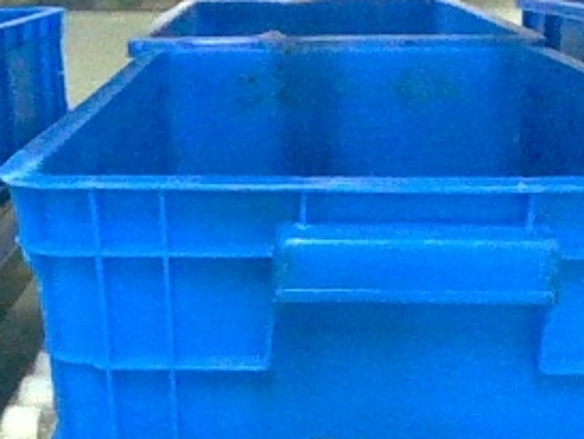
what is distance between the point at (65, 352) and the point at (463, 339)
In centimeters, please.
16.3 cm
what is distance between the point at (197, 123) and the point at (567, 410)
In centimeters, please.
45.5 cm
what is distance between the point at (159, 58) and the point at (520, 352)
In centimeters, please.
44.6 cm
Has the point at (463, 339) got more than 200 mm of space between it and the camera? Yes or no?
yes
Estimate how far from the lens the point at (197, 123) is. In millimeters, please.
Estimated at 736 mm.
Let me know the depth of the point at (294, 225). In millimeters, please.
Close to 321 mm.
